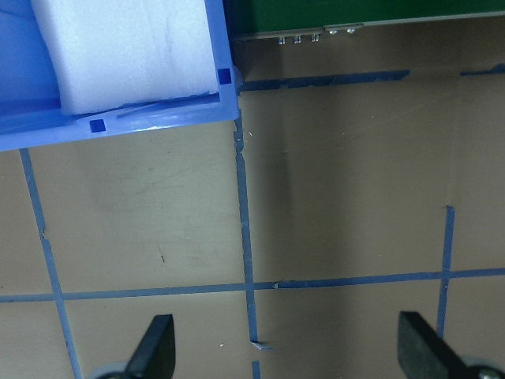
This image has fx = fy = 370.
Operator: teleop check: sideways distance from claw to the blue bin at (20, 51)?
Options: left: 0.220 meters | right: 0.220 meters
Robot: left: 0.220 meters
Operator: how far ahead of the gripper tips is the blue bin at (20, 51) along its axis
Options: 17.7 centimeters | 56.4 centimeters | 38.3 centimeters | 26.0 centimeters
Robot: 17.7 centimeters
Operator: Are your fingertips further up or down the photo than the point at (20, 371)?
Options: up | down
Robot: up
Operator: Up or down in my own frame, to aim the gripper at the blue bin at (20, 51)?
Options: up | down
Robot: up
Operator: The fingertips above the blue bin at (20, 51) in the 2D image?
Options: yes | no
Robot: no
